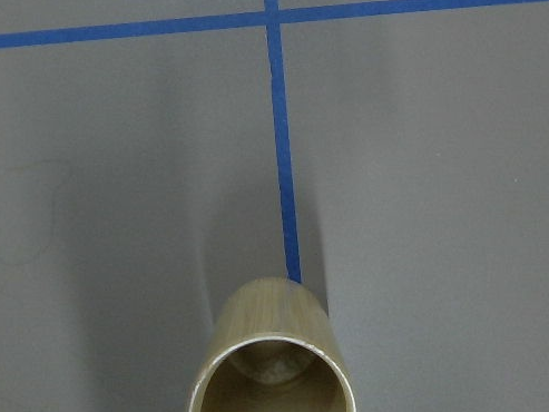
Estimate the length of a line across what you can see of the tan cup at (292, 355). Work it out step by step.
True size ≈ 6.9 cm
Edge pixels: (206, 355), (340, 355)
Size in pixels = 340 - 206 = 134 px
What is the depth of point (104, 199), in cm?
37.1
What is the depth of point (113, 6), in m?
0.37
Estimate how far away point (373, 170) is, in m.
0.37
